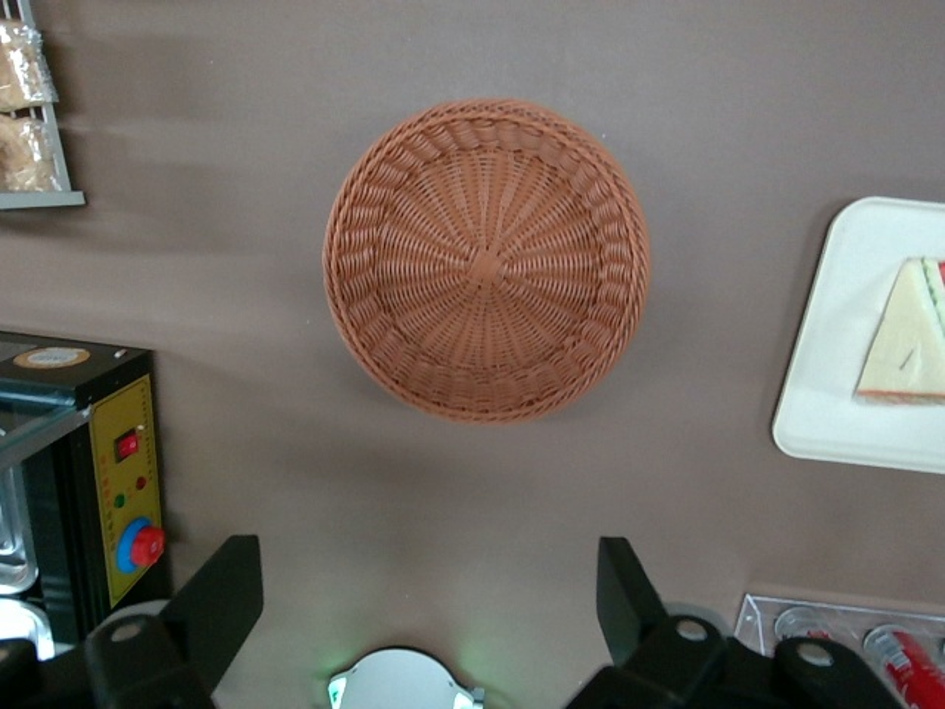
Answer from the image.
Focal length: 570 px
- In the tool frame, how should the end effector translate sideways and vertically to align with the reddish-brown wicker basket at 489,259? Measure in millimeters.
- right: 27 mm, up: 85 mm
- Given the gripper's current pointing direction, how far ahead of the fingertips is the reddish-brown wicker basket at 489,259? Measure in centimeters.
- about 41.1 cm
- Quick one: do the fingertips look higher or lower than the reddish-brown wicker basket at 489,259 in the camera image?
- lower
